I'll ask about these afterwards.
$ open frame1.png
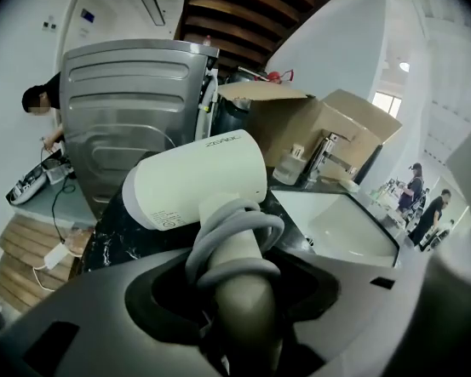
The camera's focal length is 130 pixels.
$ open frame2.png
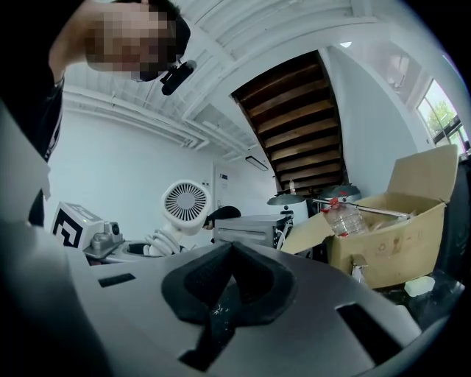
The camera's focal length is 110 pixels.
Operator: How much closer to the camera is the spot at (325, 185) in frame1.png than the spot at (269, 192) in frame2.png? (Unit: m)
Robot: 3.757 meters.
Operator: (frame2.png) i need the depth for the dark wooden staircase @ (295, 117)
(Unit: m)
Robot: Approx. 1.242 meters.
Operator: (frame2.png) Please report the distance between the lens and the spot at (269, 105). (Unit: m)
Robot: Approx. 1.270 meters.
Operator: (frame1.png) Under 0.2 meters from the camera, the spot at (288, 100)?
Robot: No.
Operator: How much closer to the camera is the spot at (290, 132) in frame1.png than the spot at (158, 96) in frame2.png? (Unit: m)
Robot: 0.802 meters.
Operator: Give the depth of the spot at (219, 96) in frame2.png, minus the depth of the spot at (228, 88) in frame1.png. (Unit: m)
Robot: 0.814 meters.
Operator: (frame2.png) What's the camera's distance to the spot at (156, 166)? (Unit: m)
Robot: Approx. 1.669 meters.
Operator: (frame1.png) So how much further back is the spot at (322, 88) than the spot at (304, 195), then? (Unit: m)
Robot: Approx. 0.464 meters.
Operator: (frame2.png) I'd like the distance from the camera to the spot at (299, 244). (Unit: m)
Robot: Approx. 0.420 meters.
